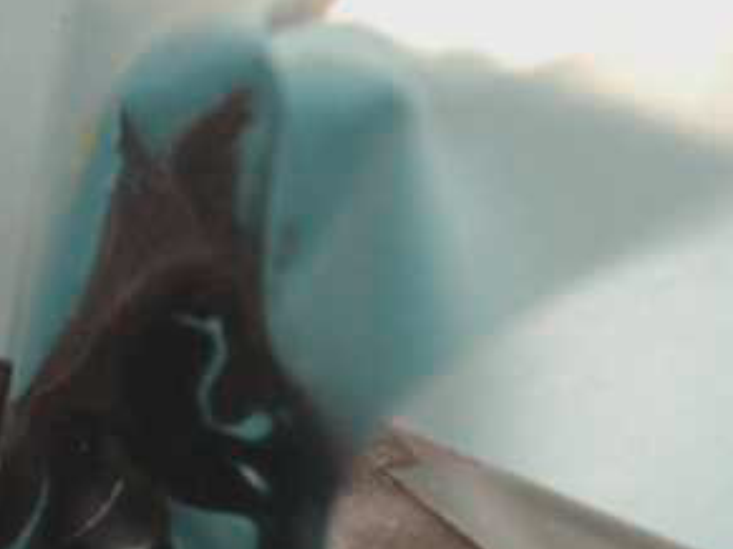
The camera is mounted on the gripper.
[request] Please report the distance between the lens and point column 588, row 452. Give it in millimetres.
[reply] 182 millimetres.
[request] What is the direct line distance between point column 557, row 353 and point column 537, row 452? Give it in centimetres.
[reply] ~1.4 centimetres
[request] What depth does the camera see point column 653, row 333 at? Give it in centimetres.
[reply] Maybe 19.4 centimetres.
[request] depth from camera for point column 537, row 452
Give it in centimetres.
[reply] The camera is 18.4 centimetres from point column 537, row 452.
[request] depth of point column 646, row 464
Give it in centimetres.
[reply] About 18.3 centimetres from the camera.
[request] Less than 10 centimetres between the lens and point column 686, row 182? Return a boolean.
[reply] False
